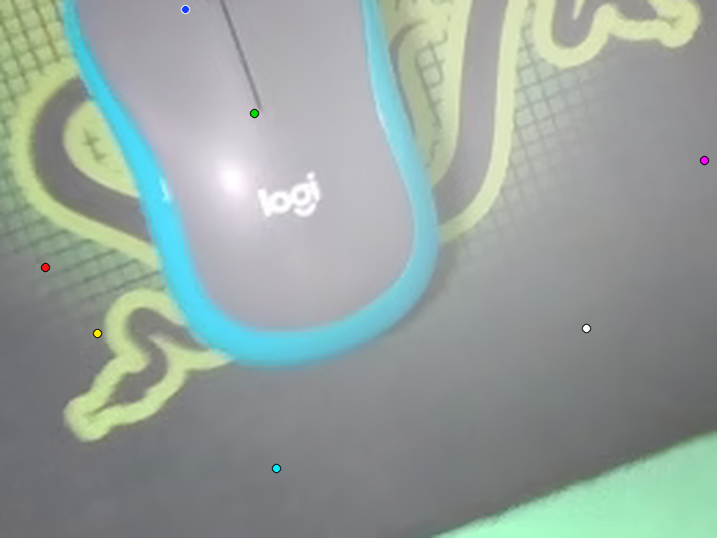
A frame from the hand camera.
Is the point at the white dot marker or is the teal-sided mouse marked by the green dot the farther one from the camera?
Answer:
the point at the white dot marker
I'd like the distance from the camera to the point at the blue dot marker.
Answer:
0.239 metres
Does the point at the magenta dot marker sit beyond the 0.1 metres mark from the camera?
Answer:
yep
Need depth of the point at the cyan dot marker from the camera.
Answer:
0.279 metres
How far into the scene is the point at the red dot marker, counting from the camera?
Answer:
0.269 metres
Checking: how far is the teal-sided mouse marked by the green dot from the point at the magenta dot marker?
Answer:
0.098 metres
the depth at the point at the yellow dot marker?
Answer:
0.271 metres
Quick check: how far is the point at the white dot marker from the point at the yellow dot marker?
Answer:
0.100 metres
